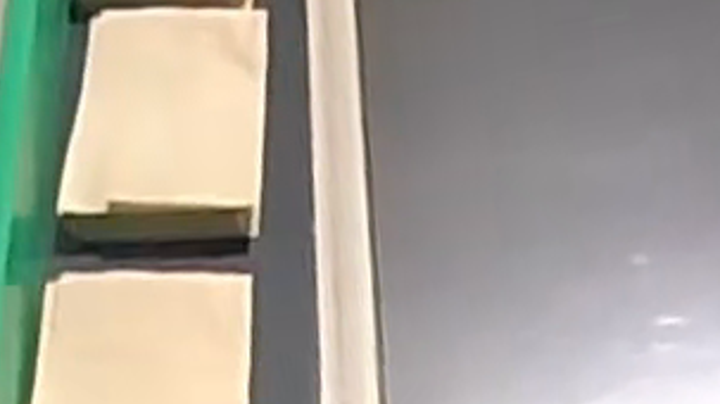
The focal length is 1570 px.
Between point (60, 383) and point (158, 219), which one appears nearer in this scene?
point (60, 383)

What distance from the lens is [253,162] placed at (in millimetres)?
608

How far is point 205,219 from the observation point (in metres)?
0.601

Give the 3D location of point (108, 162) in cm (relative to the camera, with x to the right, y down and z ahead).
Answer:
(-9.5, -1.5, 60.2)

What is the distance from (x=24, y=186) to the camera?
1.974 feet

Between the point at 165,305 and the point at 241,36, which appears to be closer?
the point at 165,305

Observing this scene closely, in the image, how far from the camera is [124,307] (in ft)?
1.843

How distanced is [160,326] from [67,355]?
0.109ft

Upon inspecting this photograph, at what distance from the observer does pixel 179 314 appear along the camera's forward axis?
560mm

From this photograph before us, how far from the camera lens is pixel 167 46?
0.646 m

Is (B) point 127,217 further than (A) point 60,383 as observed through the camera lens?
Yes

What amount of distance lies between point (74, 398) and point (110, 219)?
0.087 meters

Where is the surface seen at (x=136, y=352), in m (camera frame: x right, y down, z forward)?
(-0.078, 0.052, 0.553)

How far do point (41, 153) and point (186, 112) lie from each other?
58mm

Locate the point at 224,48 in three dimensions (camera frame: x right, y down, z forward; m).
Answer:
(-0.055, -0.063, 0.646)

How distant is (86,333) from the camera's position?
0.556 meters

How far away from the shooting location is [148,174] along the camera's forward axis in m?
0.599

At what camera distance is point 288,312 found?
60.8cm

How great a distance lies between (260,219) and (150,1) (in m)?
0.118

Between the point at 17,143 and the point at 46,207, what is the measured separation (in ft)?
0.093

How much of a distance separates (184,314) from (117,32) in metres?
0.143
